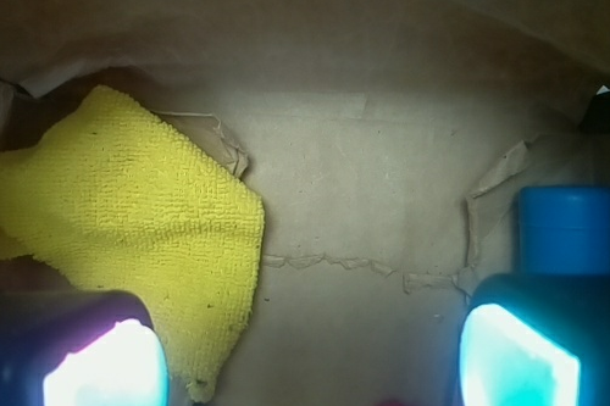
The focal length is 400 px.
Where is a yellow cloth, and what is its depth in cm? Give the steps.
Position in the image: (129, 212)
Endpoints: (9, 151), (252, 306)
Size in the image = sqrt((252 - 9)**2 + (306 - 151)**2) = 288 px
True size ~ 9.9 cm
Distance from the camera = focal length * true size / size in the image = 400 * 9.9 / 288 = 13.8 cm
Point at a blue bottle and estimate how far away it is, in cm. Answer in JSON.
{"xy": [566, 229], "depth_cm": 11.8}
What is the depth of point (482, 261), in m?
0.143
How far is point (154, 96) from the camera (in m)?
0.148
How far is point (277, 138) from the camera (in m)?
0.150
